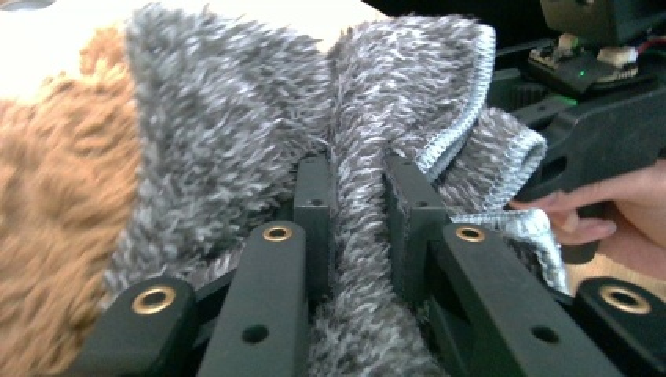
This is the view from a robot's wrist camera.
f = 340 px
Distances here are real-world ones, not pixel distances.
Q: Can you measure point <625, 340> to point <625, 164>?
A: 10.6 cm
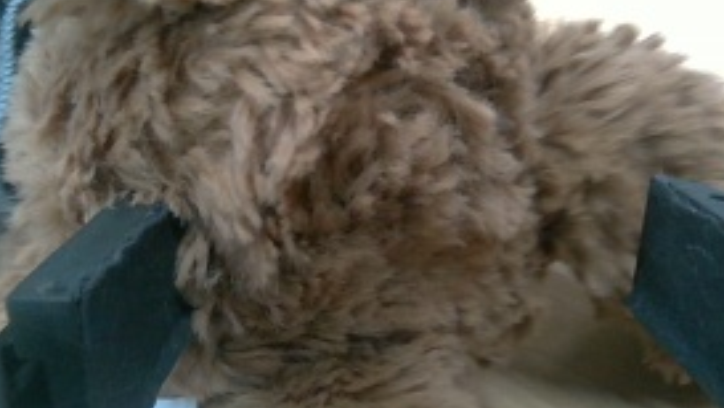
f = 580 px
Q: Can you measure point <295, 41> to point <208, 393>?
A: 6.1 cm
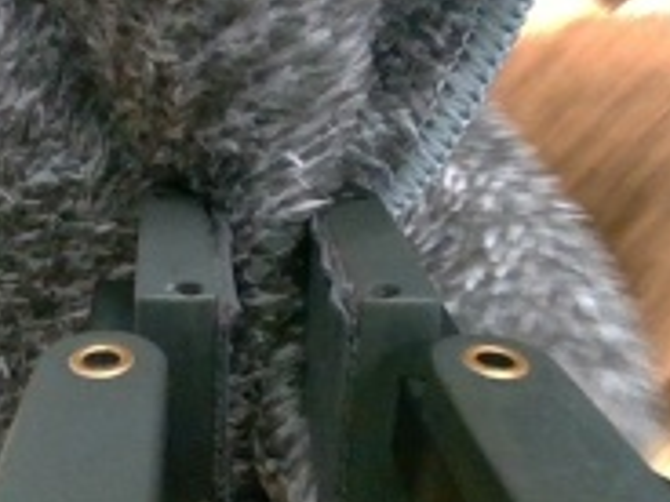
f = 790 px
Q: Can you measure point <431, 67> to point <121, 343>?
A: 6.2 cm
